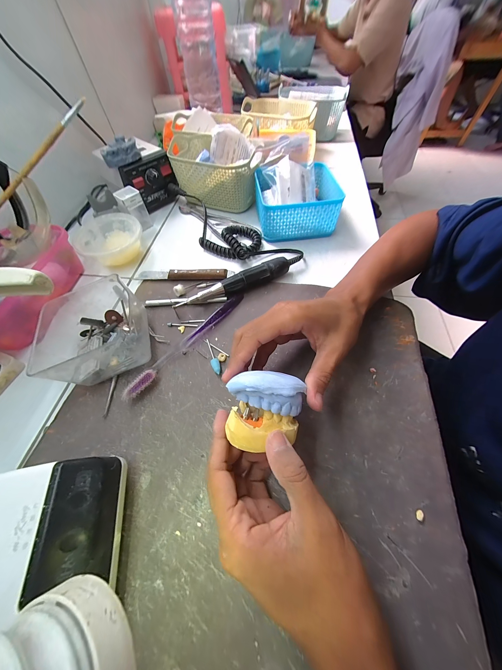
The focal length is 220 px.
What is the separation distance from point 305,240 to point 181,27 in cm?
53.5

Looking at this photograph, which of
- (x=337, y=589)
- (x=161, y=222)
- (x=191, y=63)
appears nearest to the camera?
(x=337, y=589)

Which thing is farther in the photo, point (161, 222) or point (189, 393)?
point (161, 222)

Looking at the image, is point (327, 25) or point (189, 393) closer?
point (189, 393)

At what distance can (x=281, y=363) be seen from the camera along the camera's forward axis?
26.1cm

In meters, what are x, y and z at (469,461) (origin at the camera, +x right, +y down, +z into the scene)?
(0.224, 0.130, 0.224)

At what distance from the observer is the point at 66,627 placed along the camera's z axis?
0.258 ft

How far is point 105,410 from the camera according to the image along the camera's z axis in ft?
0.78

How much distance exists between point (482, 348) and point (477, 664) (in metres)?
0.26

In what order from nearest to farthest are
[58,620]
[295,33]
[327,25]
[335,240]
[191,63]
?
[58,620], [335,240], [191,63], [295,33], [327,25]

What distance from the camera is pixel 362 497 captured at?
0.19m

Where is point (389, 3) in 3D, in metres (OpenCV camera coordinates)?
(0.495, -1.179, 0.780)

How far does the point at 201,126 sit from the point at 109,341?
506mm

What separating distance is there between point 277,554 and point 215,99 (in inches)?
33.87

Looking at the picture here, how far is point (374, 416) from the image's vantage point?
22.6 centimetres

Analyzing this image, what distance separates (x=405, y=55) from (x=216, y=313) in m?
1.91

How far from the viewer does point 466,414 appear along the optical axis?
24.8 centimetres

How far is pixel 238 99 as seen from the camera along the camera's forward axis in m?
0.76

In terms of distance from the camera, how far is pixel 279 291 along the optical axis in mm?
320

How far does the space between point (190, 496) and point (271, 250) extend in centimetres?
34.6

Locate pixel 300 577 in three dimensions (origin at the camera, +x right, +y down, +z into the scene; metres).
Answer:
(0.027, 0.131, 0.118)

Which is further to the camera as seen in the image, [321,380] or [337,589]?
[321,380]

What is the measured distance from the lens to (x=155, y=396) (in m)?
0.25
